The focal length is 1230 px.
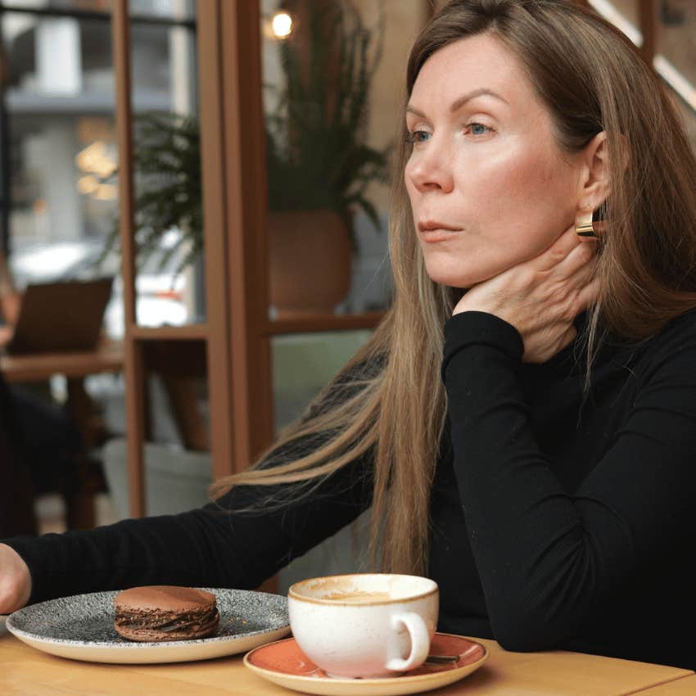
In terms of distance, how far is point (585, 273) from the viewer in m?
1.31

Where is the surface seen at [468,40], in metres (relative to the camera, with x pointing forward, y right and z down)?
(1.30, 0.13, -0.32)

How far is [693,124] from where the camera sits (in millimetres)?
3158

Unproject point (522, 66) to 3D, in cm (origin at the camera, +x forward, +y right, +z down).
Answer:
(126, 18, -29)

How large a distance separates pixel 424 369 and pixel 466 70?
0.34m

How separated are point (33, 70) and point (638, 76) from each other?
27.1 feet

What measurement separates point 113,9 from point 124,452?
973 millimetres

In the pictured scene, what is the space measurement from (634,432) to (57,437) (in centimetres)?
312

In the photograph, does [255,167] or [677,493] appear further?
[255,167]

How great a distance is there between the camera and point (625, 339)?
1.30 metres

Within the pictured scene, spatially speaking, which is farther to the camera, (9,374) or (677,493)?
(9,374)

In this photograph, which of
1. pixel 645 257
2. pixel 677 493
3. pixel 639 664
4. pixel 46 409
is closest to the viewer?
pixel 639 664

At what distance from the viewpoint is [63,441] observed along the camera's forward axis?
4.00 metres

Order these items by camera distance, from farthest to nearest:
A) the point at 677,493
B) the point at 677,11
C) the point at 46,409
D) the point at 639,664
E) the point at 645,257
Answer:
the point at 46,409
the point at 677,11
the point at 645,257
the point at 677,493
the point at 639,664

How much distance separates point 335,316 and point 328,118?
40 cm

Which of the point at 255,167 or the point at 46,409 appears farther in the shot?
the point at 46,409

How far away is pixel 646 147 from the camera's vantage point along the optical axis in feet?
4.24

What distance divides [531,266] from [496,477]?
28cm

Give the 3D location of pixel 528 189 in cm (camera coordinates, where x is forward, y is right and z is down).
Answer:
(125, 18, -16)

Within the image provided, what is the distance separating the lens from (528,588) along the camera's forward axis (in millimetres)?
1038

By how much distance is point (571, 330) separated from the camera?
132 cm

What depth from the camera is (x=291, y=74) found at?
7.88 feet

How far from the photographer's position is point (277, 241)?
2.36 m
